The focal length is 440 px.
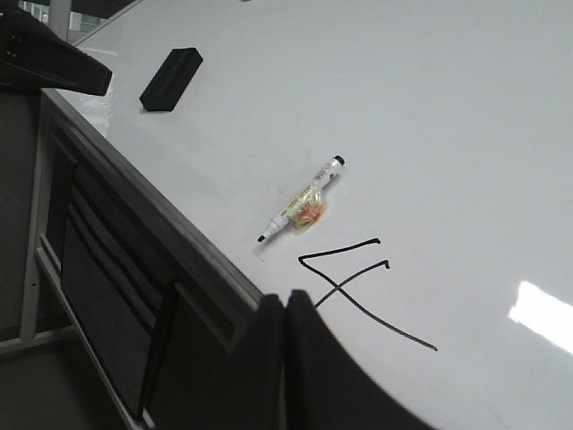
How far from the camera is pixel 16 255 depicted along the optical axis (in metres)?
1.103

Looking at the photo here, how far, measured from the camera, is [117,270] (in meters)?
0.741

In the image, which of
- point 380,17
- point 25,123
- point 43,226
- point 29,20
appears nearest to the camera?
point 29,20

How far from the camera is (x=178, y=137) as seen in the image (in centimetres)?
63.4

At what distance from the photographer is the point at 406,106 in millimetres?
524

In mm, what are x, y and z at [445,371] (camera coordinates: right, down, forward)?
(122, 130, 347)

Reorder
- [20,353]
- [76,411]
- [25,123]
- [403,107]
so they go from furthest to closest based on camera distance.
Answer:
[20,353], [76,411], [25,123], [403,107]

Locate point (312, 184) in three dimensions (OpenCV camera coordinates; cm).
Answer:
(2.4, -2.4, 49.0)

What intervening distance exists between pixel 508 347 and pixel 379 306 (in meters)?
0.105

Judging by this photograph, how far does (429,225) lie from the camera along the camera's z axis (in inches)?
16.80

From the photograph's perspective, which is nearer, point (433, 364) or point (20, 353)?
point (433, 364)

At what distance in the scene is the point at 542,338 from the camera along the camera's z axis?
0.340 metres

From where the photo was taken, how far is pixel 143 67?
0.779 m

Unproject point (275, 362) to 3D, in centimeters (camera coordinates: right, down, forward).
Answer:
(-0.3, 2.8, 8.0)

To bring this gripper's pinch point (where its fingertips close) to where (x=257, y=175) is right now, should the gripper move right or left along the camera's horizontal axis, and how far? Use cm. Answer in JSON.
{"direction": "left", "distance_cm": 4.1}

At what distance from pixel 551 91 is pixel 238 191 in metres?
0.360

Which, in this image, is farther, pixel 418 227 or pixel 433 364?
pixel 418 227

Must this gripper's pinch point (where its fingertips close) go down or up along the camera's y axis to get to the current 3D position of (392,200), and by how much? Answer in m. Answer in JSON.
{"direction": "up", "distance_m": 0.038}

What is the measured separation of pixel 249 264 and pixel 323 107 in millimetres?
236

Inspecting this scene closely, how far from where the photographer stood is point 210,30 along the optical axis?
0.777 metres

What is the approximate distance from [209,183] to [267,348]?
48.8 centimetres

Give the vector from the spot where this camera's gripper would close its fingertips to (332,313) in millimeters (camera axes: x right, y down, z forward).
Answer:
(38, 68, 287)

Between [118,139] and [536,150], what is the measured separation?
1.845 ft

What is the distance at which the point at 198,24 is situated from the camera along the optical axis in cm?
80.5

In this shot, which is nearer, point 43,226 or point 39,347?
point 43,226

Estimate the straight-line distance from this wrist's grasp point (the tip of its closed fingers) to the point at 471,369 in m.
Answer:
0.281

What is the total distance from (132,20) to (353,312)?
79.3cm
